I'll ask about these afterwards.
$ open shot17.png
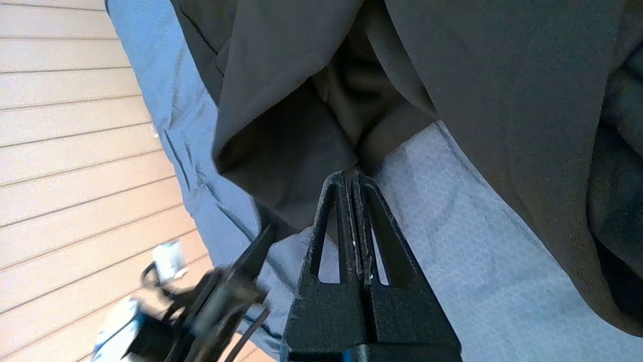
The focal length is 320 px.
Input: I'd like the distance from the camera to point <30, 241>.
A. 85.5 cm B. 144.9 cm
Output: A
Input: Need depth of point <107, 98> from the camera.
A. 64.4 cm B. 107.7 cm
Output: B
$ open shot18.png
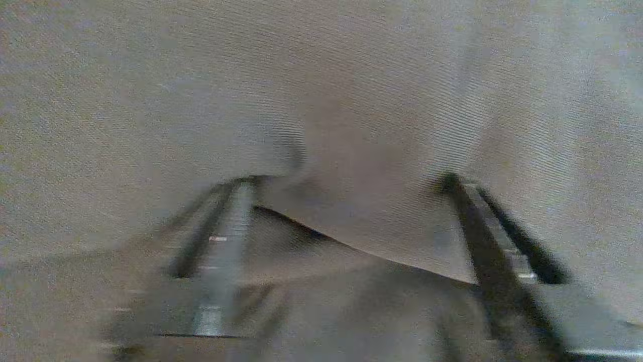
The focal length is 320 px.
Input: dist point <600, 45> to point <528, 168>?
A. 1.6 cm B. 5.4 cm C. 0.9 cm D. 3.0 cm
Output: B
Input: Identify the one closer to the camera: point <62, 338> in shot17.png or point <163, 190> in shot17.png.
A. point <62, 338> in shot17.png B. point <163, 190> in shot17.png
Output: A
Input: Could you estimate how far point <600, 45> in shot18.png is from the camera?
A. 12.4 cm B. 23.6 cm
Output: A
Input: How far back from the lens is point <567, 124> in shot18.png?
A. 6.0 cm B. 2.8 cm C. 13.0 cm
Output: C
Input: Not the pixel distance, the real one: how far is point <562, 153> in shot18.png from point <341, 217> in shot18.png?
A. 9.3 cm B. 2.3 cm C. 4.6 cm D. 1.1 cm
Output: A
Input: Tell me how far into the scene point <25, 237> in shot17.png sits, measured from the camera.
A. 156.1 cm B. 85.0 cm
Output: B
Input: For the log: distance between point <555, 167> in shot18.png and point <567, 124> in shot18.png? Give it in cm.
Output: 1.8 cm
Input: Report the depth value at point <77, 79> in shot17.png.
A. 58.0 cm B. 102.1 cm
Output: B
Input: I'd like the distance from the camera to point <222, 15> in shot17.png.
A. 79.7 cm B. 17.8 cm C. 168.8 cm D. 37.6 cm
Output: D
